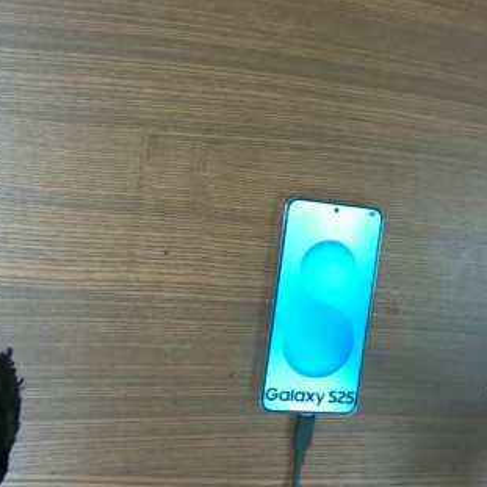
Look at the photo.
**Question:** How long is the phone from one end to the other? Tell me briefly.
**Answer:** 0.143 m end to end.

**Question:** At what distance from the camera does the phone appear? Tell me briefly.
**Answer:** That's 0.344 m.

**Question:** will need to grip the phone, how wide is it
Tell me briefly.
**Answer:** Just about 0.068 m.

